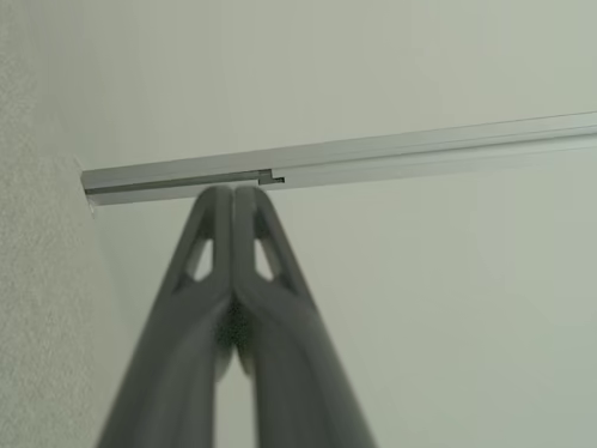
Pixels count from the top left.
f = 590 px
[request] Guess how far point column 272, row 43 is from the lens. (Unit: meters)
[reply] The depth is 0.654 meters.
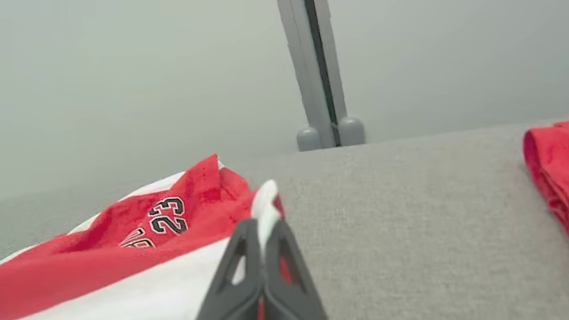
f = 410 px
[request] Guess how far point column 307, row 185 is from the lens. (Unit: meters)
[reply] The depth is 0.342 meters.
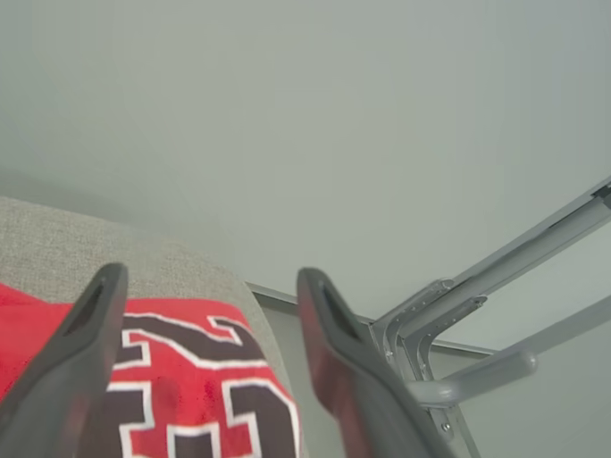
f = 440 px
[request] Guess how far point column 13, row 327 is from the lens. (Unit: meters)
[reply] The depth is 0.161 meters.
